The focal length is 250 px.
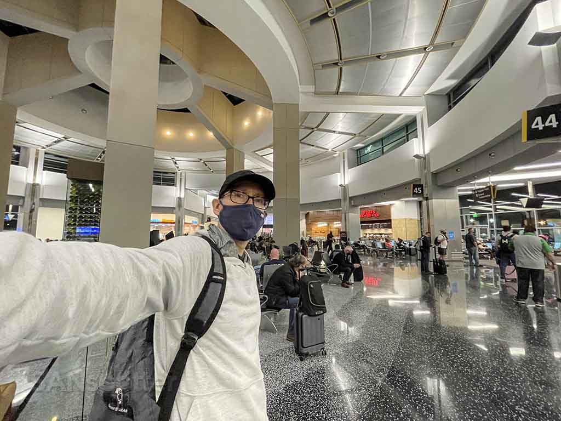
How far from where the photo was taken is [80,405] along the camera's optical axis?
85.5 inches

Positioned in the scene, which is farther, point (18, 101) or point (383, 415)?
point (18, 101)

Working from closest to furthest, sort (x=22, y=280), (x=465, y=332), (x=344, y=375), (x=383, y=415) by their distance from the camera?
1. (x=22, y=280)
2. (x=383, y=415)
3. (x=344, y=375)
4. (x=465, y=332)

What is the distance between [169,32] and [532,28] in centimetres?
918

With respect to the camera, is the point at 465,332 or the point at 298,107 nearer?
the point at 465,332

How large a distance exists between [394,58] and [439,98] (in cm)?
491

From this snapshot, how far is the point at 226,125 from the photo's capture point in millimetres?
12898

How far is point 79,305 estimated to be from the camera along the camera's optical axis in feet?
1.60

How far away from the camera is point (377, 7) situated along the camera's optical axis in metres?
6.20

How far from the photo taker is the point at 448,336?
11.8ft

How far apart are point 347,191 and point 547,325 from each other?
15717 millimetres

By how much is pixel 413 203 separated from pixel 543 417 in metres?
19.0

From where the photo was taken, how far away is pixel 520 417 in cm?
201

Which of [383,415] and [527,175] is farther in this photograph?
[527,175]

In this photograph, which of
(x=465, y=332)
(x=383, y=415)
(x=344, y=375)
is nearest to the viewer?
(x=383, y=415)

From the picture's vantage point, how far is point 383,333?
3.74 metres

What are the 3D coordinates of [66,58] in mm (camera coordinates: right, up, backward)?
(-7298, 5173, -8367)

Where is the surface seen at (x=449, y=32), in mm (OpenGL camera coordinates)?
(5002, 5277, -7277)

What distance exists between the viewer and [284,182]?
8547 mm

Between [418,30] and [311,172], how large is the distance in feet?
54.0

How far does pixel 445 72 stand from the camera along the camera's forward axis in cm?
966

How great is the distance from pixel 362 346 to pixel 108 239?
361 cm

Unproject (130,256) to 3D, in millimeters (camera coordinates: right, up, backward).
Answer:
(-380, -117, -624)
